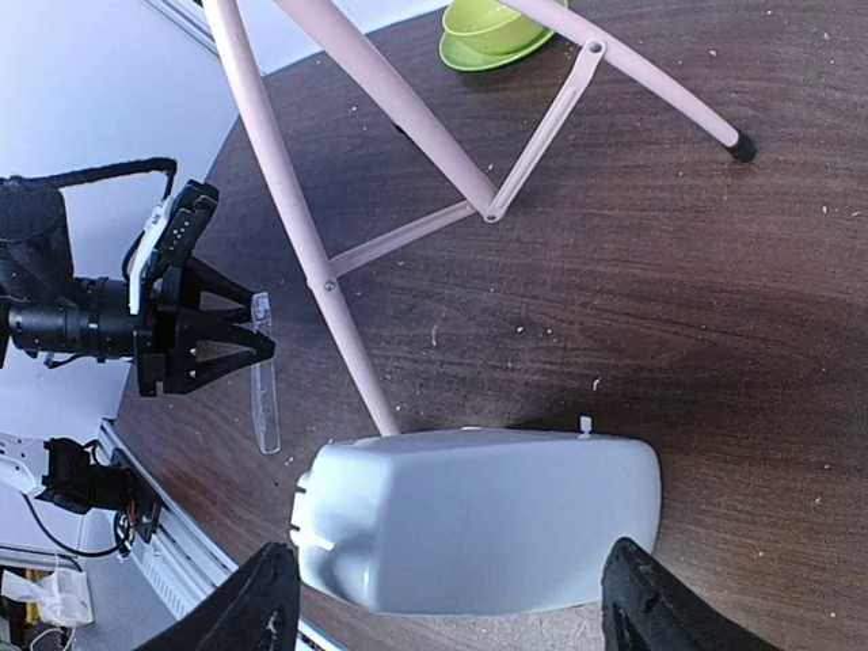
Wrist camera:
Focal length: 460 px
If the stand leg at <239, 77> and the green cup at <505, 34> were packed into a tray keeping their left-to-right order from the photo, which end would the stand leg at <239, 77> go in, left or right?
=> Left
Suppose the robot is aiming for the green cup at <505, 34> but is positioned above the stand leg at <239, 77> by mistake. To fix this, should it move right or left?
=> Right
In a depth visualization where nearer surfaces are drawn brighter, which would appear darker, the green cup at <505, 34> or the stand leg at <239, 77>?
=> The green cup
